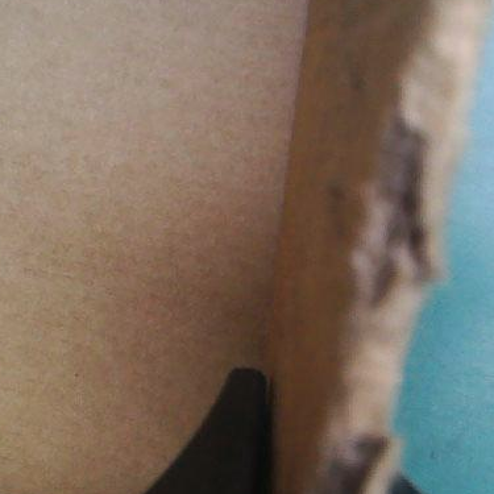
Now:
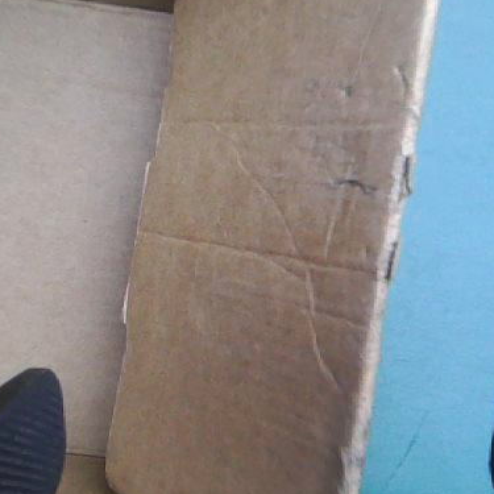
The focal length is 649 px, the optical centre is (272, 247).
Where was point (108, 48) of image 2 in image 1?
out of view
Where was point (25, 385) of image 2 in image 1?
on the gripper
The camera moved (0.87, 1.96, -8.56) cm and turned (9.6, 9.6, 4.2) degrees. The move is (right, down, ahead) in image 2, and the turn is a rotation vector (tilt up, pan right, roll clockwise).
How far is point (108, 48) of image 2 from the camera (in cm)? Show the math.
In image 1: out of view, so can't triangulate
Estimated depth ≈ 25.7 cm
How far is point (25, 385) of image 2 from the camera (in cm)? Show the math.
In image 1: it moves with the camera, so can't triangulate
Estimated depth ≈ 10.8 cm
